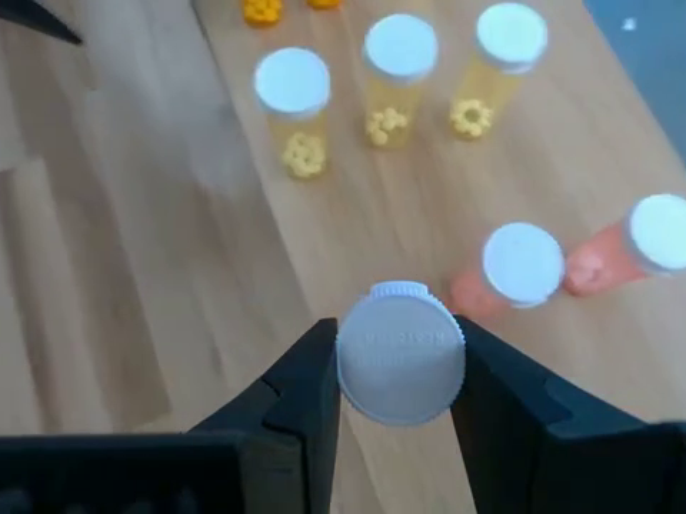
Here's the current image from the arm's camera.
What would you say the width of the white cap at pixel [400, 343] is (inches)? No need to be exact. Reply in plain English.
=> The white cap at pixel [400, 343] is roughly 1 in across.
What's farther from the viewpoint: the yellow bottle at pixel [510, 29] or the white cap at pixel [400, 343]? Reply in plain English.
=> Comparing the yellow bottle at pixel [510, 29] with the white cap at pixel [400, 343], the object at greater depth is the yellow bottle.
